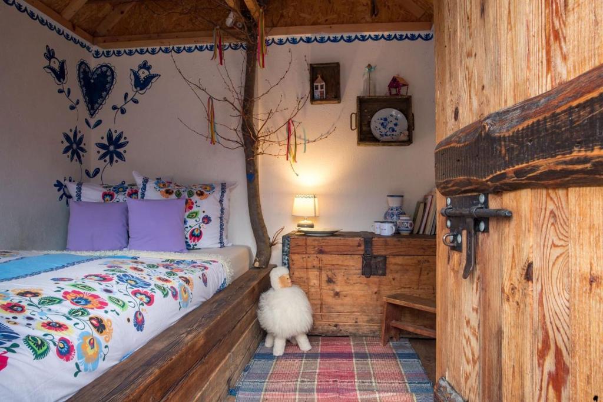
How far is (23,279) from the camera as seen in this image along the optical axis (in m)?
1.49

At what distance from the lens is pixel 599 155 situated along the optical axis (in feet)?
1.65

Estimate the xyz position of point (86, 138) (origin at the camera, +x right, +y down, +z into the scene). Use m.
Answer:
(-1.88, -0.55, 3.29)

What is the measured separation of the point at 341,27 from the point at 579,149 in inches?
114

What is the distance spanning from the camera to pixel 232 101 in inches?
126

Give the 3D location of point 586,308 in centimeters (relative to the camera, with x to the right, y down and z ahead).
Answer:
(43, 16, 57)

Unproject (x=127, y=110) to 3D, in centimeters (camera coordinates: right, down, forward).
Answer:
(-153, -80, 331)

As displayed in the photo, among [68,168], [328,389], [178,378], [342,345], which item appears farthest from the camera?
[68,168]

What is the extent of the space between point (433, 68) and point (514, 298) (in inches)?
107

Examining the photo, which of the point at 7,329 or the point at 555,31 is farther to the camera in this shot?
the point at 7,329

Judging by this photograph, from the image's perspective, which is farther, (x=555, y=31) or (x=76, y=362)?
(x=76, y=362)

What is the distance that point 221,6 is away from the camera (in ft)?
10.4

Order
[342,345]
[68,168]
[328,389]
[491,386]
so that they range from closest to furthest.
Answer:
[491,386], [328,389], [342,345], [68,168]

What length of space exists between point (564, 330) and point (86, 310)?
1.33 meters

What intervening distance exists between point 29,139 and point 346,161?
2.38 m

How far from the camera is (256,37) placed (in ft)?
9.73

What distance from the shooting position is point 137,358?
130 centimetres

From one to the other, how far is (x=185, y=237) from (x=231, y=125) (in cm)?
104

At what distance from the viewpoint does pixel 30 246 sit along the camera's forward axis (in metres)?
2.68

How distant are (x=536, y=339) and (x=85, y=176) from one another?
349 centimetres

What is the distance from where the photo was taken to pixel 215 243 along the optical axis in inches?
113

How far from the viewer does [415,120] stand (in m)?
3.09
